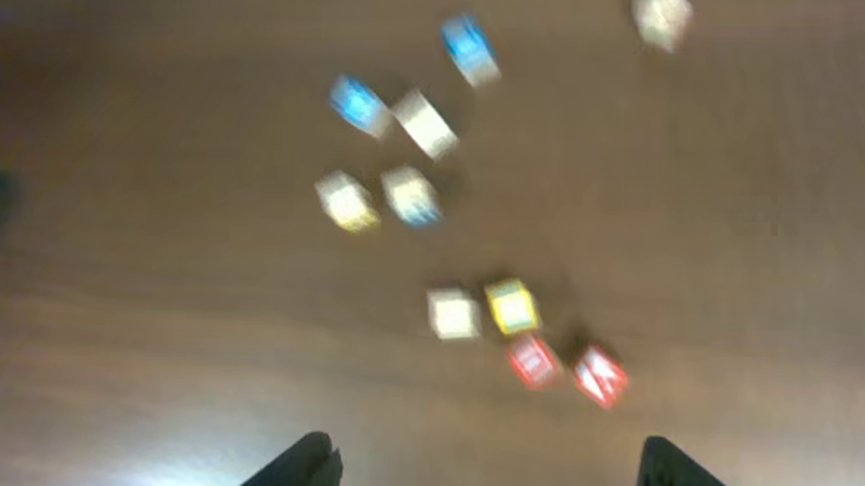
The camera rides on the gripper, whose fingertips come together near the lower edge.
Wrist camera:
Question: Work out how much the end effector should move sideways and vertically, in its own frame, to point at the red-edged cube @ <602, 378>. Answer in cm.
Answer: 9.1 right, 20.0 down

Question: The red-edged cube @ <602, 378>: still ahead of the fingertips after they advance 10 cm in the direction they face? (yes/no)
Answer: yes

